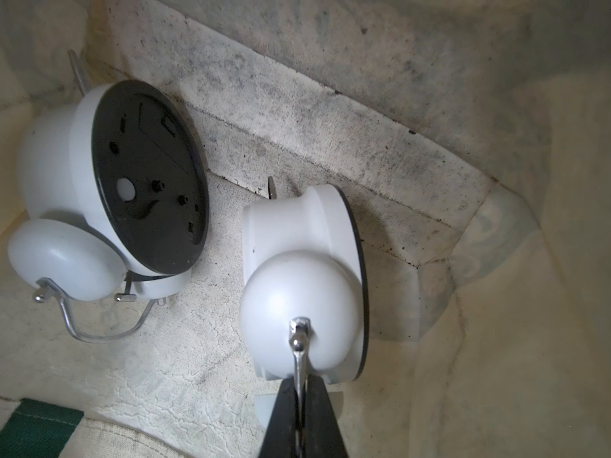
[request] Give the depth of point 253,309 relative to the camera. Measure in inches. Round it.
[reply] approx. 4 in
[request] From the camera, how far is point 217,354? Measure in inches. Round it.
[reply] approx. 8 in
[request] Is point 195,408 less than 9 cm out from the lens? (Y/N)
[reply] N
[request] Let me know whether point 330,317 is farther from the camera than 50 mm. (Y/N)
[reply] Y
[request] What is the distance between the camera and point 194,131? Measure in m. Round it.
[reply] approx. 0.18 m
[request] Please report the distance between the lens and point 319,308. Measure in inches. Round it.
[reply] approx. 4 in
